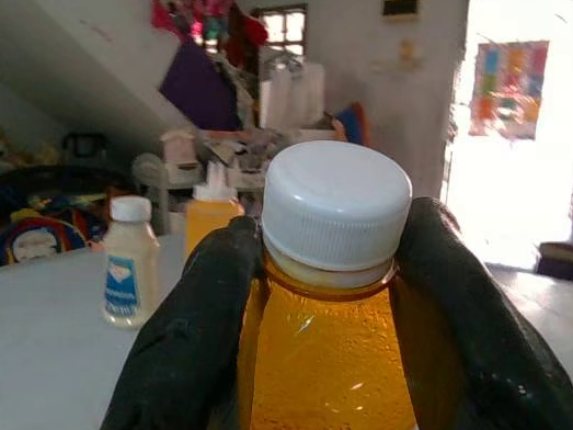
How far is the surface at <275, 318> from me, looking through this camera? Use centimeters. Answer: I'd estimate 8.6 centimeters.
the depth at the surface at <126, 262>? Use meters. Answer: Depth: 0.461 meters.
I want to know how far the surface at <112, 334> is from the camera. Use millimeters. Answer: I'd say 463 millimeters.
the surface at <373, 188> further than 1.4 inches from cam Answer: Yes.
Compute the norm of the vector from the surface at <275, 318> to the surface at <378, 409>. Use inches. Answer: 1.4 inches
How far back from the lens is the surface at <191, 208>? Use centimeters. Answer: 40.3 centimeters.
